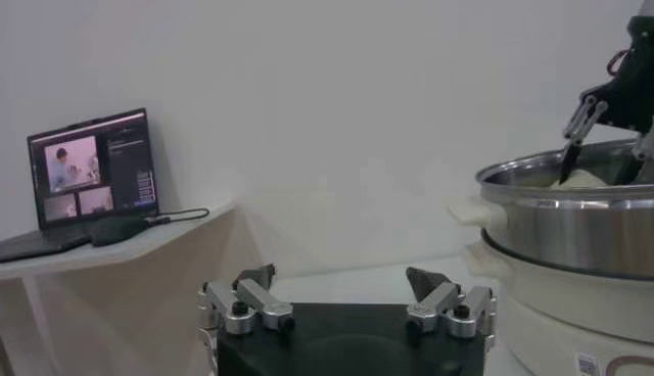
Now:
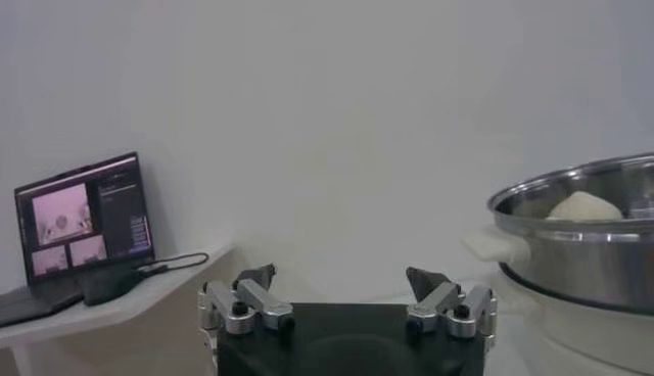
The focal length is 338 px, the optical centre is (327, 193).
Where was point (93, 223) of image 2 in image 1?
[101, 174]
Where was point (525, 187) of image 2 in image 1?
[515, 164]
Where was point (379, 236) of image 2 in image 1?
[375, 206]
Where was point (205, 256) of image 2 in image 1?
[207, 212]
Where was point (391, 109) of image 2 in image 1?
[397, 82]
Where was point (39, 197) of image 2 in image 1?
[51, 146]
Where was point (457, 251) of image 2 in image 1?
[449, 227]
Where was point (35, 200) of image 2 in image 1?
[47, 149]
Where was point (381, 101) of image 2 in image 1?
[388, 73]
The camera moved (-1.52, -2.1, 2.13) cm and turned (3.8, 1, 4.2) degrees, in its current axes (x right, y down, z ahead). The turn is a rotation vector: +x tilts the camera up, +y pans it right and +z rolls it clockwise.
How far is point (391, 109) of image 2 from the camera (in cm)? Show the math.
Match in image 1: (397, 82)
Lens distortion: small
Corrected for the turn = (397, 82) rotated by (-3.8, -1, -4.2) degrees = (382, 102)
Disparity in x = 382 - 391 = -9 px, too small to triangulate
Estimated depth: about 71.0 cm
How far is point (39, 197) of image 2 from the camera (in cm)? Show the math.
Match in image 1: (51, 146)
Lens distortion: small
Corrected for the turn = (51, 146) rotated by (-3.8, -1, -4.2) degrees = (41, 189)
Disparity in y = 189 - 197 = -8 px, too small to triangulate
Estimated depth: about 83.6 cm
